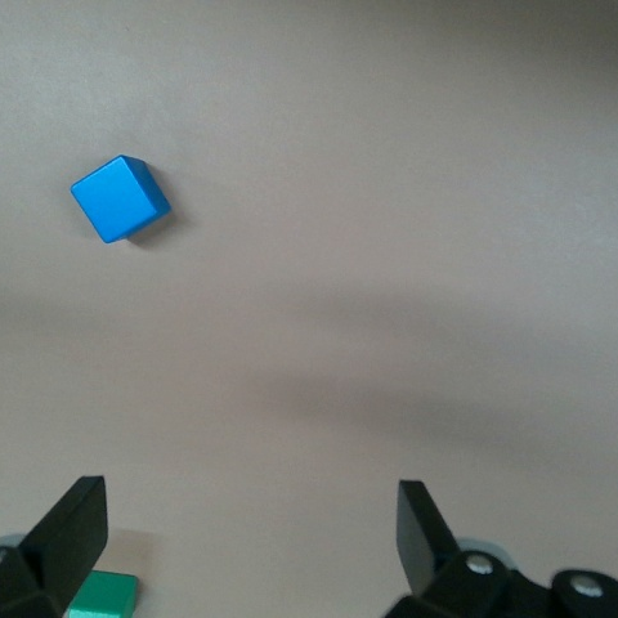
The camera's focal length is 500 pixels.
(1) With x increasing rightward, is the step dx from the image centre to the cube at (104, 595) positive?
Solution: no
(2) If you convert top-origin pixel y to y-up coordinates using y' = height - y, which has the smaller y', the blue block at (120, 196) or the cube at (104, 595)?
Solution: the cube
